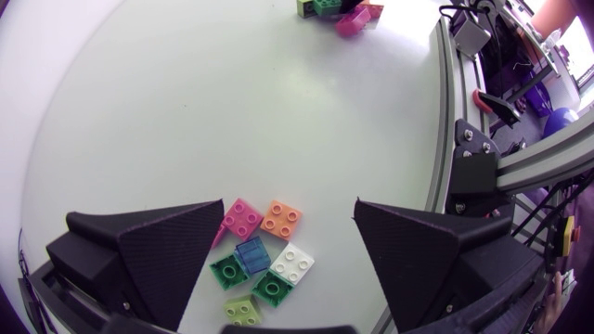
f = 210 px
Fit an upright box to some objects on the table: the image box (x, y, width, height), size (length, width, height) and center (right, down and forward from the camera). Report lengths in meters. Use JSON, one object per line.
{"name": "green toy brick", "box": [224, 294, 38, 32], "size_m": [0.035, 0.033, 0.024], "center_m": [-0.053, 0.152, 0.181]}
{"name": "green toy brick", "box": [252, 270, 42, 38], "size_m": [0.033, 0.031, 0.023], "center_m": [-0.023, 0.122, 0.189]}
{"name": "translucent blue toy brick", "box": [235, 237, 36, 38], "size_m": [0.031, 0.024, 0.030], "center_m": [-0.041, 0.087, 0.193]}
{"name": "green toy brick", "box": [210, 254, 40, 36], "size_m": [0.032, 0.030, 0.022], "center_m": [-0.066, 0.108, 0.191]}

